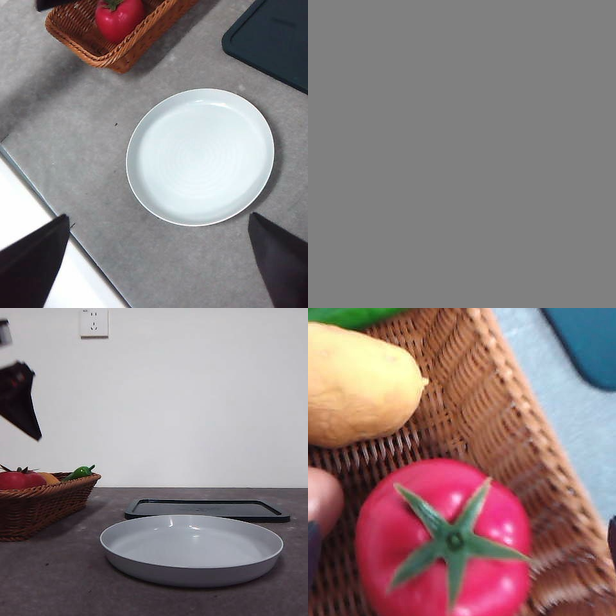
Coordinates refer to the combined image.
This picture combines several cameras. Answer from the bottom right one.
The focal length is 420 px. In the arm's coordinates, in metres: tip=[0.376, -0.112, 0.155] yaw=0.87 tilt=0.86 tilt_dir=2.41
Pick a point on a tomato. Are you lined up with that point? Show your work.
Tomato: pixel (445, 552)
Going straight down, the gripper lands at: (464, 562)
Gap right in the picture ~ -0.007 m
Gap up in the picture ~ 0.004 m
Picture right, in the arm's axes = (cos(yaw), sin(yaw)) = (cos(0.87), sin(0.87)) = (0.645, 0.764)
Picture up, in the arm's axes = (-sin(yaw), cos(yaw)) = (-0.764, 0.645)
Move = gap right * picture right + gap up * picture up = -0.007 * (0.645, 0.764) + 0.004 * (-0.764, 0.645) = (-0.008, -0.003) m
Target = tip + move = (0.376, -0.112) + (-0.008, -0.003) = (0.368, -0.115) m
Length of the move = sqrt((-0.008)**2 + (-0.003)**2) = 0.009 m
Lined up (within 0.02 m)? 0.009 < 0.02, so yes
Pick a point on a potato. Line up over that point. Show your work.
Potato: pixel (326, 383)
Going straight down, the gripper lands at: (464, 562)
Gap right in the picture ~ -0.067 m
Gap up in the picture ~ 0.086 m
Picture right, in the arm's axes = (cos(yaw), sin(yaw)) = (cos(0.87), sin(0.87)) = (0.645, 0.764)
Picture up, in the arm's axes = (-sin(yaw), cos(yaw)) = (-0.764, 0.645)
Move = gap right * picture right + gap up * picture up = -0.067 * (0.645, 0.764) + 0.086 * (-0.764, 0.645) = (-0.109, 0.004) m
Target = tip + move = (0.376, -0.112) + (-0.109, 0.004) = (0.267, -0.108) m
Length of the move = sqrt((-0.109)**2 + 0.004**2) = 0.109 m
Already lined up (within 0.02 m)? 0.109 >= 0.02, so no
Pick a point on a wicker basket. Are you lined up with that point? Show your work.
Wicker basket: pixel (528, 448)
Going straight down, the gripper lands at: (464, 562)
Gap right in the picture ~ 0.034 m
Gap up in the picture ~ 0.061 m
Picture right, in the arm's axes = (cos(yaw), sin(yaw)) = (cos(0.87), sin(0.87)) = (0.645, 0.764)
Picture up, in the arm's axes = (-sin(yaw), cos(yaw)) = (-0.764, 0.645)
Move = gap right * picture right + gap up * picture up = 0.034 * (0.645, 0.764) + 0.061 * (-0.764, 0.645) = (-0.025, 0.065) m
Target = tip + move = (0.376, -0.112) + (-0.025, 0.065) = (0.351, -0.047) m
Length of the move = sqrt((-0.025)**2 + 0.065**2) = 0.070 m
Lined up (within 0.02 m)? 0.070 >= 0.02, so no
